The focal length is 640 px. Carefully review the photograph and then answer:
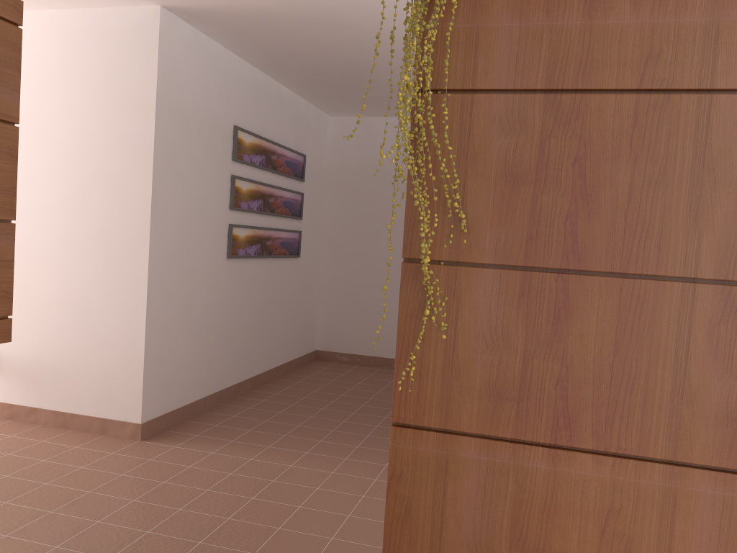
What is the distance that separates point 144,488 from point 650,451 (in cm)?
244

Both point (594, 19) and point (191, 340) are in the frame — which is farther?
point (191, 340)

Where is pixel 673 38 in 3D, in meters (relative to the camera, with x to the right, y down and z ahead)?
(0.65, -0.51, 1.36)

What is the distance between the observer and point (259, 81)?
4882mm

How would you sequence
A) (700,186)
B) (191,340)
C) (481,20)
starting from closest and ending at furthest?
1. (700,186)
2. (481,20)
3. (191,340)

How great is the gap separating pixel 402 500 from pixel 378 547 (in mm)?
1195

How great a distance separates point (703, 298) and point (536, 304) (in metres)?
0.34

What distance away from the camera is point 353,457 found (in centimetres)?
367

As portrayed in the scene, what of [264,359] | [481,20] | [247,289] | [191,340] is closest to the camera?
[481,20]

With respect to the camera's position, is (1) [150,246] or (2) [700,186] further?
(1) [150,246]

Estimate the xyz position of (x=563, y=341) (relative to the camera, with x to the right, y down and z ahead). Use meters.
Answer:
(0.44, 0.15, 1.44)

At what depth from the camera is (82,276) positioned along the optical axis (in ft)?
12.5

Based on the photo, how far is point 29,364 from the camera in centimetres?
392

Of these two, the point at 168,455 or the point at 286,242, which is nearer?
the point at 168,455

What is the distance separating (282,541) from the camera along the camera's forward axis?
2.61 metres

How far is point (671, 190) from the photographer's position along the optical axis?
4.50ft

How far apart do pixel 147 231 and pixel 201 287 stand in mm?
702

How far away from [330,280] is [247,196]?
1.92 metres

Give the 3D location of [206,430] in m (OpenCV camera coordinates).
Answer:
(-1.02, 0.96, 4.01)

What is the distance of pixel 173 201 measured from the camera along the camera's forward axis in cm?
388

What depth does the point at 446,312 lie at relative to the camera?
1.51 meters

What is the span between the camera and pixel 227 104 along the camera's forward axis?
443 centimetres

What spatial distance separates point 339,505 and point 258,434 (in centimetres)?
114
